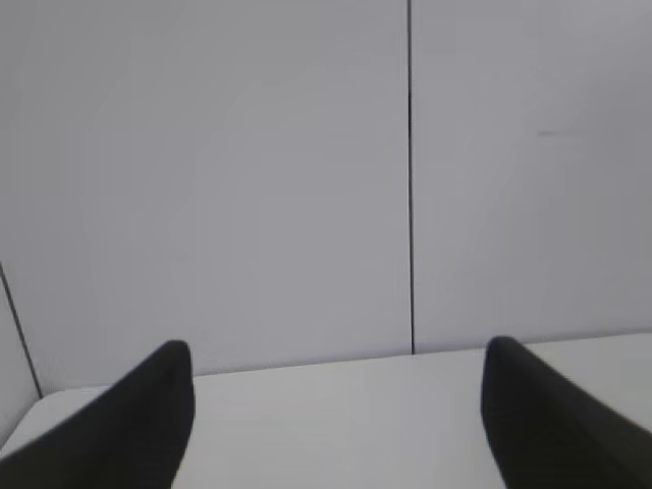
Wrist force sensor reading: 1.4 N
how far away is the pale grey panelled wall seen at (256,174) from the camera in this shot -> approx. 47.5cm
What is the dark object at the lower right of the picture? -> It is one of the black fingers of the gripper.
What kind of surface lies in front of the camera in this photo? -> A plain, empty white surface
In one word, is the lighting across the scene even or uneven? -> Even
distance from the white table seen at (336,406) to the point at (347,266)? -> approx. 13.6cm
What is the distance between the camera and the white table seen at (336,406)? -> approx. 48.1cm
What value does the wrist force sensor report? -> 1.4 N
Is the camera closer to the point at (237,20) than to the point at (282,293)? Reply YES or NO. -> YES
